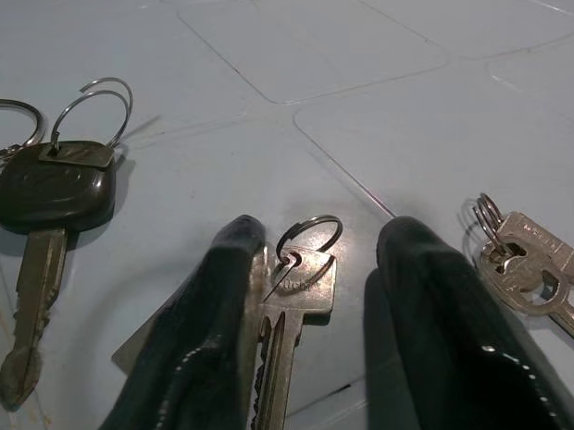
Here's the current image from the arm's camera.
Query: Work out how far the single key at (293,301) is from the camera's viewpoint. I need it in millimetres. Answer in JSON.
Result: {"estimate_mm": 94}
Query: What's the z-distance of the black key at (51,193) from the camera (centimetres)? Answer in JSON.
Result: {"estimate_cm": 10.6}
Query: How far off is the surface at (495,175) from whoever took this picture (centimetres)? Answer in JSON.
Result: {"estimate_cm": 13.7}
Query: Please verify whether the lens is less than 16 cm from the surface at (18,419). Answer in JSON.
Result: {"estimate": true}
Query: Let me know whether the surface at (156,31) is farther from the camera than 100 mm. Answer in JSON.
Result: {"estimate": true}
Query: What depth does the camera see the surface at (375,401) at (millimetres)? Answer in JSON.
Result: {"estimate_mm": 83}
